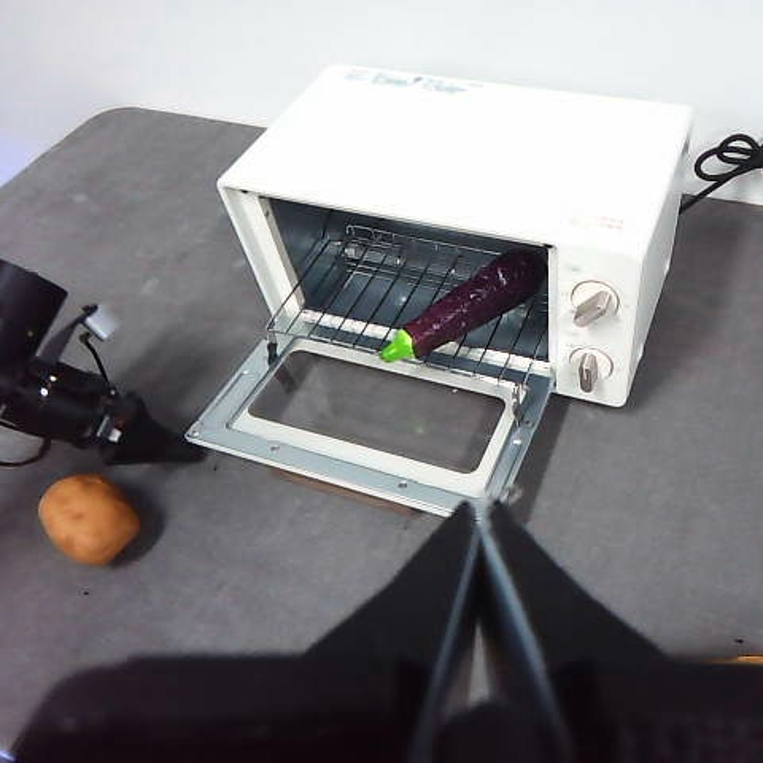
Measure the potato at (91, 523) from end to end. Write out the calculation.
Actual span ≈ 8.0 cm
Edges: (58, 481), (117, 555)
Apparent span = √((117 - 58)² + (555 - 481)²) = 95 px
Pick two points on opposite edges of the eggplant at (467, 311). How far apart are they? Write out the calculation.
Actual span ≈ 3.8 cm
Edges: (452, 290), (478, 326)
Apparent span = √((478 - 452)² + (326 - 290)²) = 44 px
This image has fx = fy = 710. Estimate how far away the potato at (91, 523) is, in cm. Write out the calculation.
Distance from the camera = focal length · actual span / apparent span = 710 · 8.0 / 95 = 59.8 cm
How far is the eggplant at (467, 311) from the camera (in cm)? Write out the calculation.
Distance from the camera = focal length · actual span / apparent span = 710 · 3.8 / 44 = 61.3 cm
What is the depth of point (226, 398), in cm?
65.4
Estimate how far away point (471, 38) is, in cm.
82.4
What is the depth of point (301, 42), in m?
0.91
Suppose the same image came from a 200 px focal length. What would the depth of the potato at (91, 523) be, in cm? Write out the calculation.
Distance from the camera = focal length · actual span / apparent span = 200 · 8.0 / 95 = 16.8 cm
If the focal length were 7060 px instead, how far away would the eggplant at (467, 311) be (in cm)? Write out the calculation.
Distance from the camera = focal length · actual span / apparent span = 7060 · 3.8 / 44 = 609.7 cm
